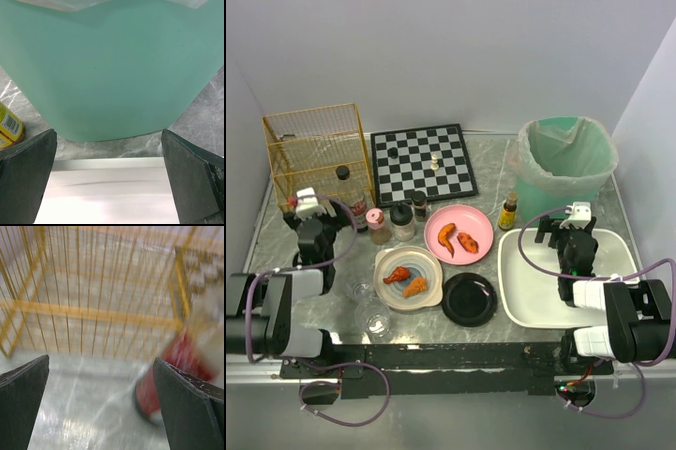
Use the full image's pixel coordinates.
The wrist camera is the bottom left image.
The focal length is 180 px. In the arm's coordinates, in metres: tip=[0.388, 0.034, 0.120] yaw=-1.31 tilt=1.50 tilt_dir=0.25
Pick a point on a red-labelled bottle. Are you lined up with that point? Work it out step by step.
Red-labelled bottle: pixel (147, 393)
Where the gripper would land if lowered straight down: (91, 399)
Gap right in the image ~ 0.054 m
Gap up in the image ~ -0.008 m (measured parallel to the ground, though from here the point appears above the landing spot)
Image right, in the arm's axes = (cos(yaw), sin(yaw)) = (cos(-1.31), sin(-1.31)) = (0.258, -0.966)
Image up, in the arm's axes = (-sin(yaw), cos(yaw)) = (0.966, 0.258)
Move = gap right * image right + gap up * image up = 0.054 * (0.258, -0.966) + (-0.008) * (0.966, 0.258) = (0.006, -0.054) m
Goal = tip + move = (0.388, 0.034) + (0.006, -0.054) = (0.394, -0.020) m
Length of the move = sqrt(0.006**2 + (-0.054)**2) = 0.054 m
Lined up (within 0.02 m)? 0.054 >= 0.02, so no
